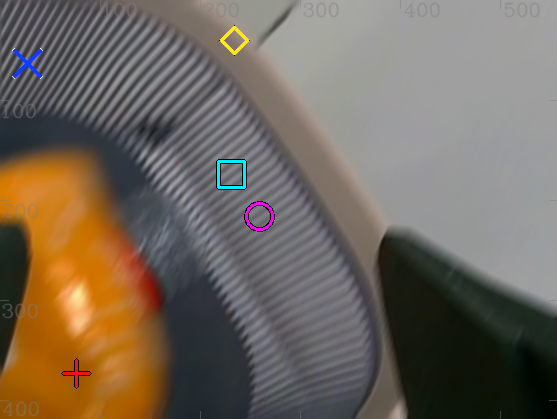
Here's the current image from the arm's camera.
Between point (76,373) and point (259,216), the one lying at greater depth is point (259,216).
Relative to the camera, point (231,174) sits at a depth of 36.7 cm.
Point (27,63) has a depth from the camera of 31.8 cm.
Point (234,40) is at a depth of 34.2 cm.
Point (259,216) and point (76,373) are 14.5 cm apart.
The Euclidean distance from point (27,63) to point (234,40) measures 10.9 cm.
